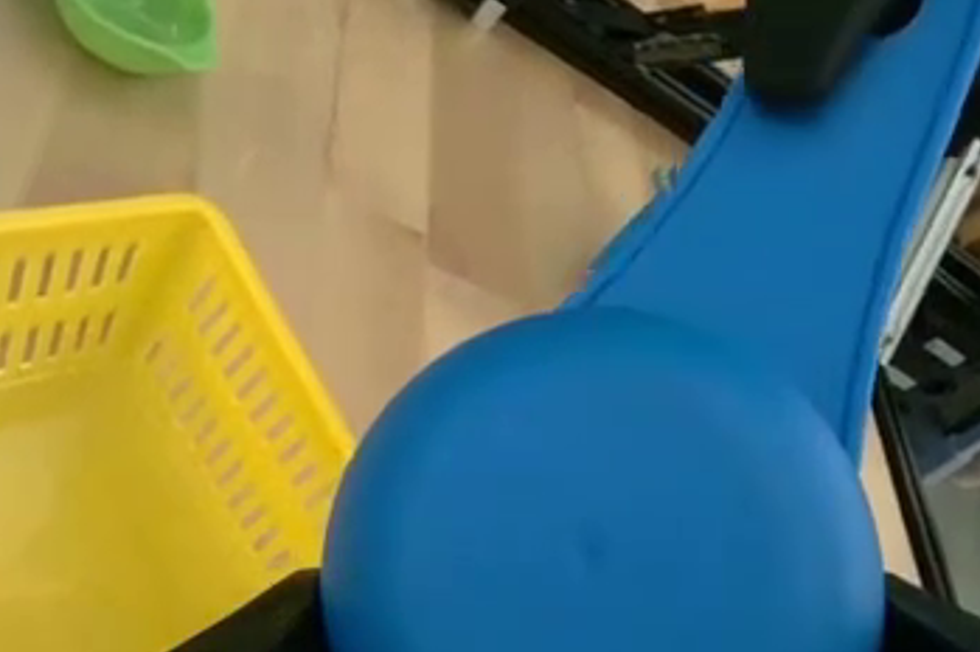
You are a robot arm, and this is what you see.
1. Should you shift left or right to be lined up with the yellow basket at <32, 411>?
Left.
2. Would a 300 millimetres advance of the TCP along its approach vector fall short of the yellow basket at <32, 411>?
No.
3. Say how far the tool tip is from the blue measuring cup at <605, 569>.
2.7 centimetres.
